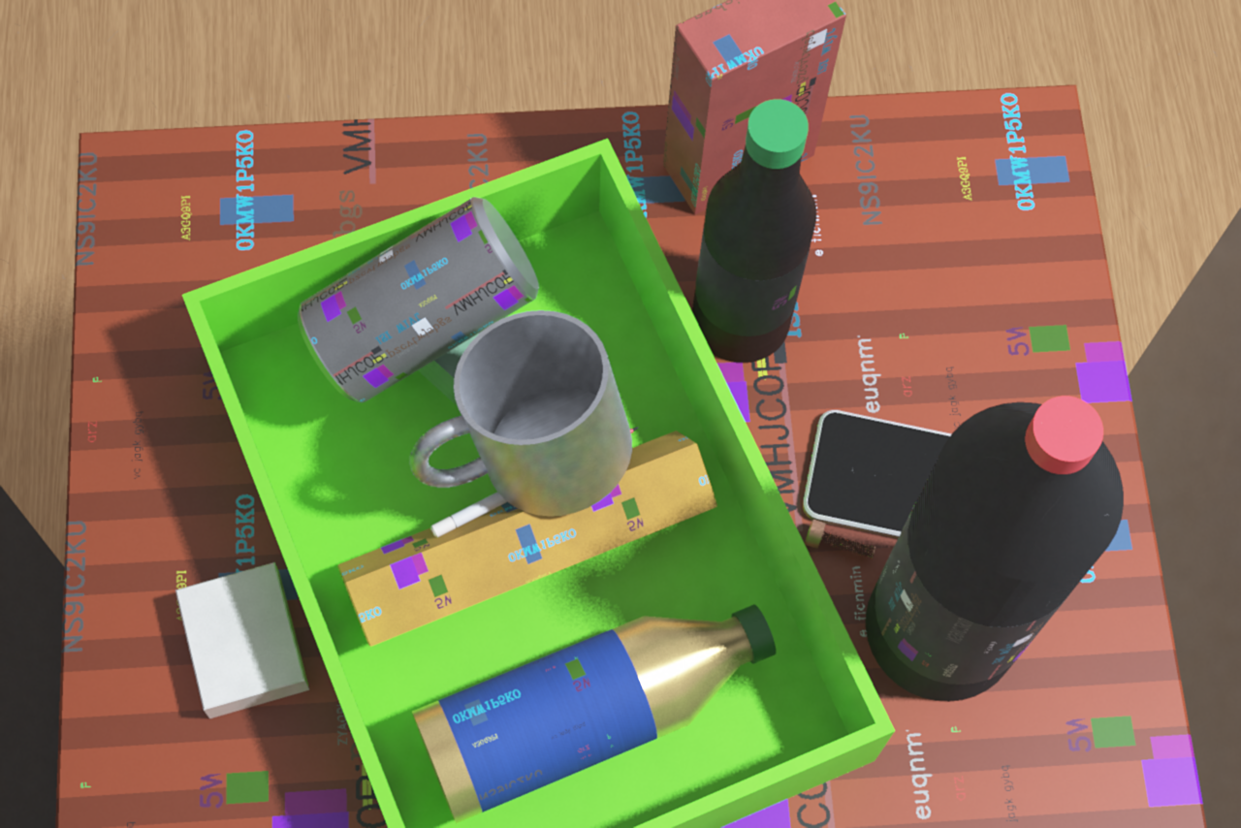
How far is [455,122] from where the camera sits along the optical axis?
1259mm

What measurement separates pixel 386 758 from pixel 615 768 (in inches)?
4.97

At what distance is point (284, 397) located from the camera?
1185mm

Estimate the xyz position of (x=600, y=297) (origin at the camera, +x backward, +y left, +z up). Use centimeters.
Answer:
(-121.3, 1.2, 7.1)

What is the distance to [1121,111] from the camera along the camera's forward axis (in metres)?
2.318

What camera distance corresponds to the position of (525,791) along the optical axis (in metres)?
1.067

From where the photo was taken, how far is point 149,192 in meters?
1.235

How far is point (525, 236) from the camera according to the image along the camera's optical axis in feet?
4.017

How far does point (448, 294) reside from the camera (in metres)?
1.085

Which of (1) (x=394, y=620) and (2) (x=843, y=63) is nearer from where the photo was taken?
(1) (x=394, y=620)

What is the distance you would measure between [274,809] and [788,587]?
30.8 cm

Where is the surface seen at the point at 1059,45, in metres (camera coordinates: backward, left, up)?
(-2.349, -0.513, 0.431)

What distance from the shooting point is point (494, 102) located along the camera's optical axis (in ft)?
7.553

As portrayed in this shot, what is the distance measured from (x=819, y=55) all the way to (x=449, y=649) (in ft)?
1.294

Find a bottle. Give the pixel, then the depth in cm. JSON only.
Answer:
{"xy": [582, 705], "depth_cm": 105.6}

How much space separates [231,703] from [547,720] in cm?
18.1

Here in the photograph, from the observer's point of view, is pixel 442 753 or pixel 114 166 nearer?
pixel 442 753

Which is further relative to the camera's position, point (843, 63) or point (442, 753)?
point (843, 63)

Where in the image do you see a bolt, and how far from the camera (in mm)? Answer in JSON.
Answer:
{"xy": [820, 536], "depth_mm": 1148}
